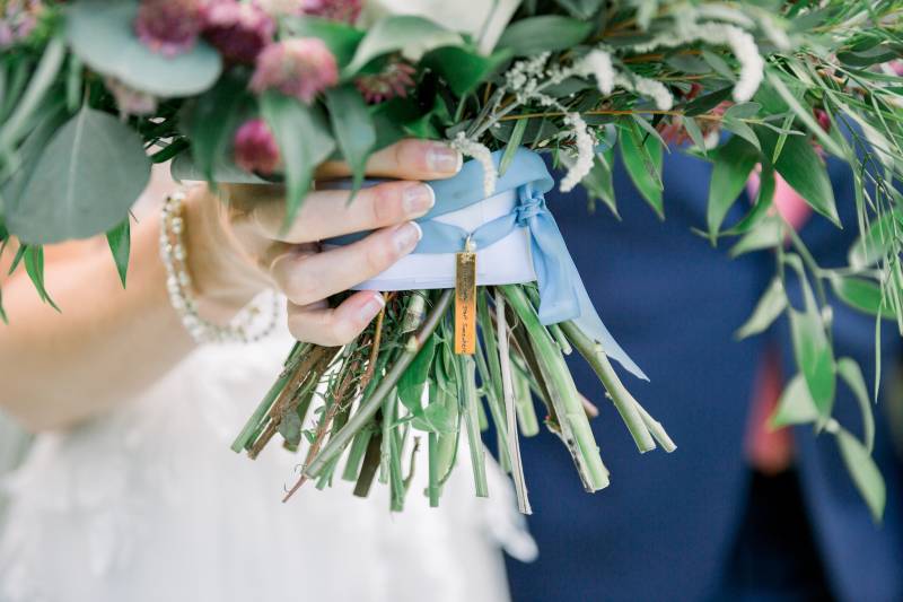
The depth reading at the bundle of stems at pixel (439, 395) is 52.3 centimeters.
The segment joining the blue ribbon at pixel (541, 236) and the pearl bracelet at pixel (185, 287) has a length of 21.2 centimeters.
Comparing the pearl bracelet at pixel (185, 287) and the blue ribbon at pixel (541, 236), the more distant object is the pearl bracelet.
